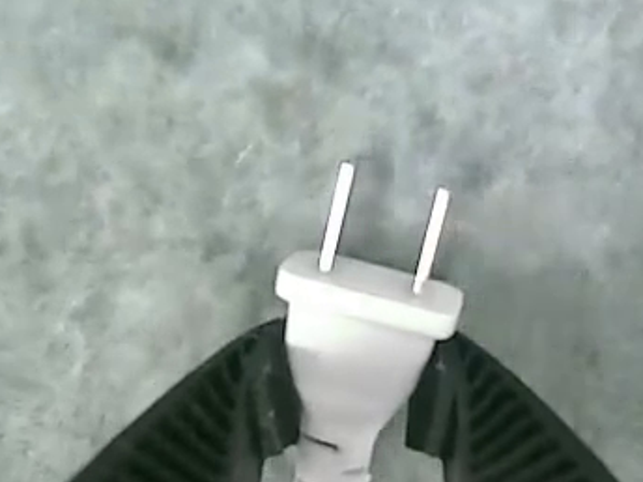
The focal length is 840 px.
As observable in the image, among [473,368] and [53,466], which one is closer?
[473,368]

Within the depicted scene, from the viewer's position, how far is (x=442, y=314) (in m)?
0.112

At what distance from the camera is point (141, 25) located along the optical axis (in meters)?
0.111

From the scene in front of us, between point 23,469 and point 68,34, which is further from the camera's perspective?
point 23,469

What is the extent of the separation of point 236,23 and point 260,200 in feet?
0.082

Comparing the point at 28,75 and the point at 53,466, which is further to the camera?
the point at 53,466

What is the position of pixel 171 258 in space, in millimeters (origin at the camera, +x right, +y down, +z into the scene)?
(-22, 3, 125)

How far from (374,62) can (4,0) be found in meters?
0.047

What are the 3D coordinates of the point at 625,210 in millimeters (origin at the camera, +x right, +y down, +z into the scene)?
(44, -4, 118)

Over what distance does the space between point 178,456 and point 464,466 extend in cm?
3.3

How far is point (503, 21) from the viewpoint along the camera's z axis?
108 millimetres

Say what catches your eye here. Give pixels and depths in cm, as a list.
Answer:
- white plug (361,314): 11.3 cm

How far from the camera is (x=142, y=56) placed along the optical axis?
0.113 metres

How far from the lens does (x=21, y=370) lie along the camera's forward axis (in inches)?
5.30

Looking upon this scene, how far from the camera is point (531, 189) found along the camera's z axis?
117 mm

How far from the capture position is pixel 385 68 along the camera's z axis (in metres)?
0.112

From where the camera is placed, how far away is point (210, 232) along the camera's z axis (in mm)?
123

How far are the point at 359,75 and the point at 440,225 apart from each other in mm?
24
